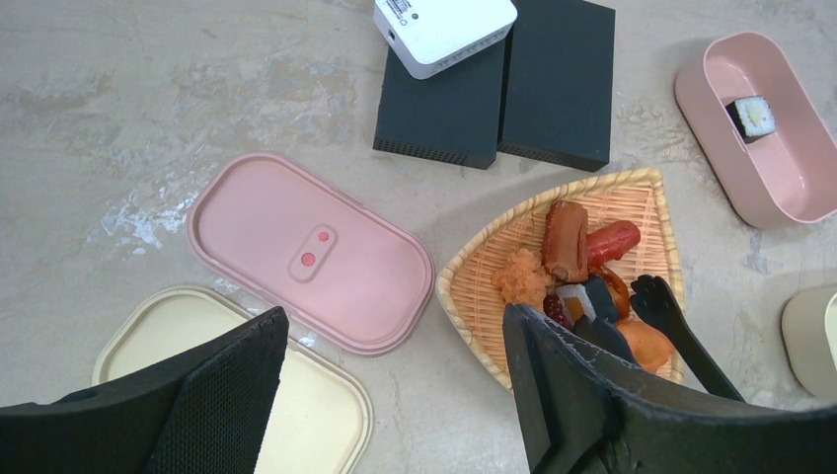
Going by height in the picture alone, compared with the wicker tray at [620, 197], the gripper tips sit lower.
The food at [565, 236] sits 0.318 m from the camera.
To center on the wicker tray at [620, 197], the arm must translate right.
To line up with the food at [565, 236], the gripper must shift right.
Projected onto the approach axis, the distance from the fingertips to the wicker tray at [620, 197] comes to 0.186 m.
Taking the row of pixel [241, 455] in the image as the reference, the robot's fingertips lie above it.
